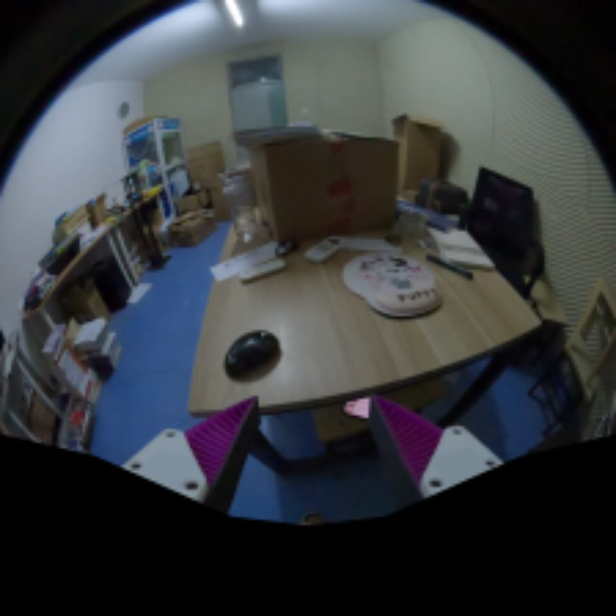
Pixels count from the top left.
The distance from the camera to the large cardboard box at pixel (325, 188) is 25 inches.
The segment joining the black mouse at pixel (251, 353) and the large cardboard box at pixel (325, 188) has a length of 20 inches.
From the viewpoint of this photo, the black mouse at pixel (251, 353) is 15 inches away.
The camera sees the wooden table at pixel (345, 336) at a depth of 16 inches.
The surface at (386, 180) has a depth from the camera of 26 inches.
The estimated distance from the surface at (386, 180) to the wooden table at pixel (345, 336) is 21 inches.
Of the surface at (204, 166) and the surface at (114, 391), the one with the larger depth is the surface at (204, 166).
